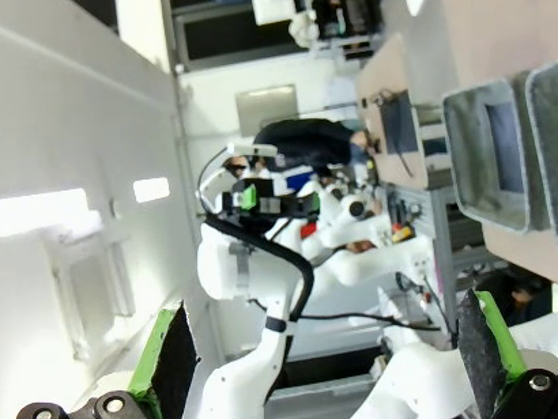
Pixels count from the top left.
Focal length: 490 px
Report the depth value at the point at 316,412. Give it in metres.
5.04m
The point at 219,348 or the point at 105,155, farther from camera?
The point at 219,348
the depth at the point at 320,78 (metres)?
6.05m
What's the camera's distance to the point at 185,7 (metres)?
5.89m
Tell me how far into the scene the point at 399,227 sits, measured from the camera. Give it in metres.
2.21m
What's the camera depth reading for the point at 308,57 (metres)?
6.03m
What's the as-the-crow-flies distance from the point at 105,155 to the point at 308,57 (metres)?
3.28m
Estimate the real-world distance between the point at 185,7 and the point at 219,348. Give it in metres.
4.30m
